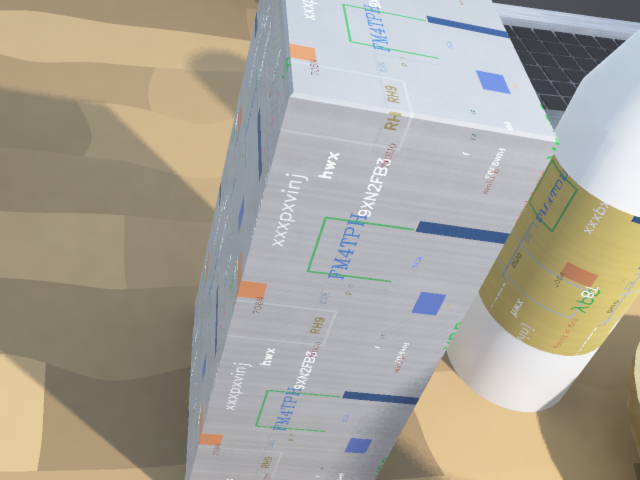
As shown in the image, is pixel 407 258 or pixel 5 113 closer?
pixel 407 258

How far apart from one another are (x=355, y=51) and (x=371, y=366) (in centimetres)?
9.5

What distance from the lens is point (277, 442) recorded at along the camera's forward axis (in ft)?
0.860

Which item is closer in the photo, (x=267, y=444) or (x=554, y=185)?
(x=267, y=444)

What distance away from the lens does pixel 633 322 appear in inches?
16.50

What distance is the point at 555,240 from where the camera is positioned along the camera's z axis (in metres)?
0.300

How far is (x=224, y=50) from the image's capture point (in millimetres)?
516

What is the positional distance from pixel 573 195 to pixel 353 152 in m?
0.134

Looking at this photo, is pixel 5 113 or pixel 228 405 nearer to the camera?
pixel 228 405

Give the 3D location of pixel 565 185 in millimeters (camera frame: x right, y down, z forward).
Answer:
(88, -20, 290)

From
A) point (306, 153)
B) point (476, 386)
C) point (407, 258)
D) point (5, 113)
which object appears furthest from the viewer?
point (5, 113)

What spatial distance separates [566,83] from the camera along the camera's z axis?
0.572 metres

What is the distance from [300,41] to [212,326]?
0.112m

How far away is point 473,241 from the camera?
0.205 m

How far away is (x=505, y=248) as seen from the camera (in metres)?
0.326

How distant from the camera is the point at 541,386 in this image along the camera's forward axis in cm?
34.4

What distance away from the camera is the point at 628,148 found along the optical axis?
0.878ft

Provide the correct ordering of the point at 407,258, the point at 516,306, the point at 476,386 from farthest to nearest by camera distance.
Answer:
the point at 476,386 > the point at 516,306 > the point at 407,258

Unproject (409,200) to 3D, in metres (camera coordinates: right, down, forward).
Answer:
(0.022, -0.010, 0.194)

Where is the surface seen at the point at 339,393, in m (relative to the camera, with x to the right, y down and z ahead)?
(0.006, 0.047, 0.246)

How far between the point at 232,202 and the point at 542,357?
154 millimetres

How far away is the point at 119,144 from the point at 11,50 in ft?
0.324
